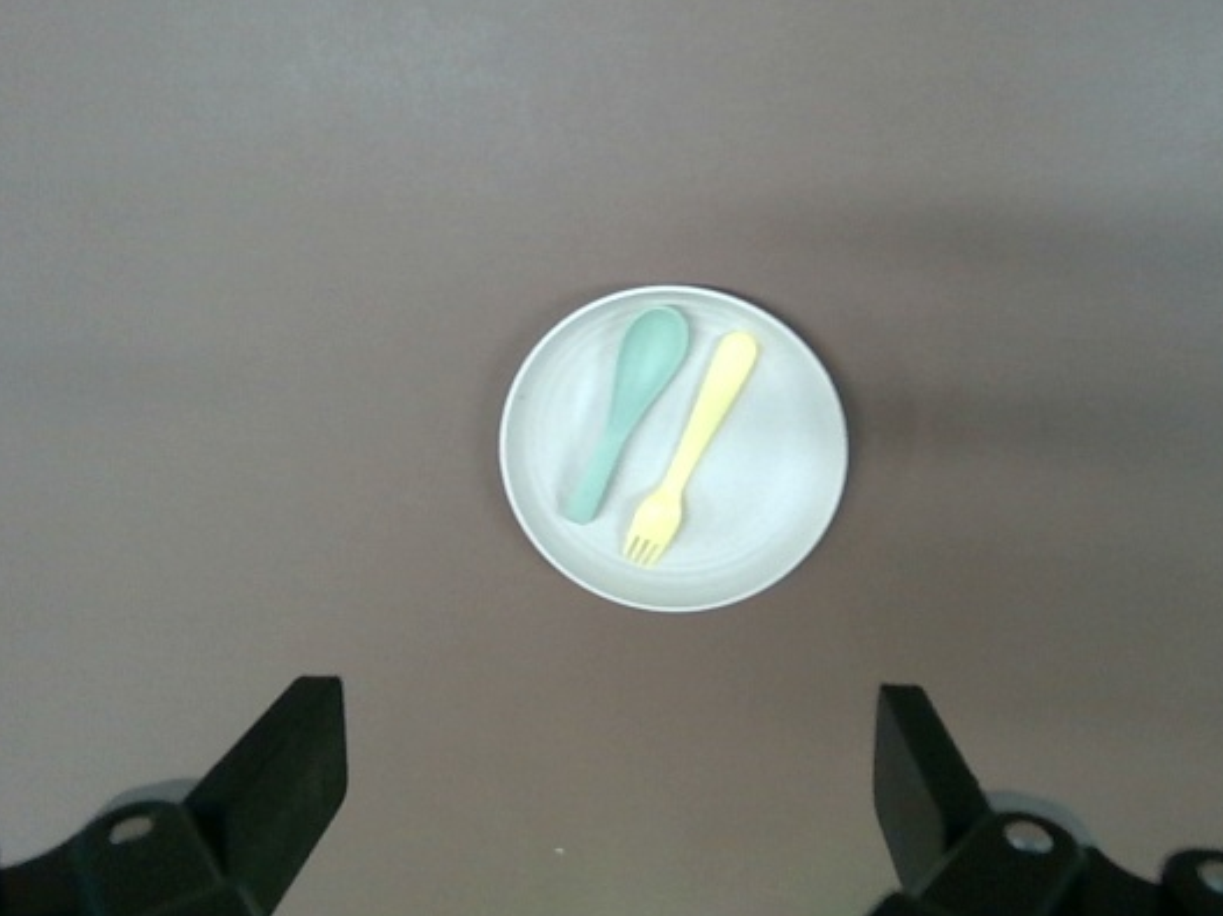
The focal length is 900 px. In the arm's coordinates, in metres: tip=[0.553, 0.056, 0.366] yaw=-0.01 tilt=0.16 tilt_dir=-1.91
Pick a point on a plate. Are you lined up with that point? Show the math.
Plate: pixel (780, 501)
Spot straight below the gripper: (684, 353)
Gap right in the picture ≈ 0.056 m
Gap up in the picture ≈ -0.092 m
Picture right, in the arm's axes = (cos(yaw), sin(yaw)) = (cos(-0.01), sin(-0.01)) = (1.000, -0.010)
Picture up, in the arm's axes = (-sin(yaw), cos(yaw)) = (0.010, 1.000)
Move = gap right × picture right + gap up × picture up = 0.056 × (1.000, -0.010) + (-0.092) × (0.010, 1.000) = (0.055, -0.093) m
Goal = tip + move = (0.553, 0.056) + (0.055, -0.093) = (0.608, -0.037) m
Distance to move = √(0.055² + (-0.093)²) = 0.108 m
Lined up (within 0.02 m)? 0.108 ≥ 0.02, so no
